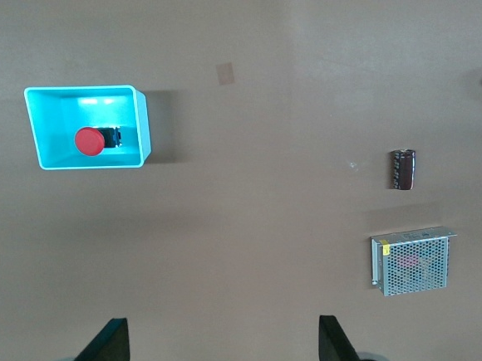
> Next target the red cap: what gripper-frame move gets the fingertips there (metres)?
left: 0.195, then up: 0.123, then forward: 0.265
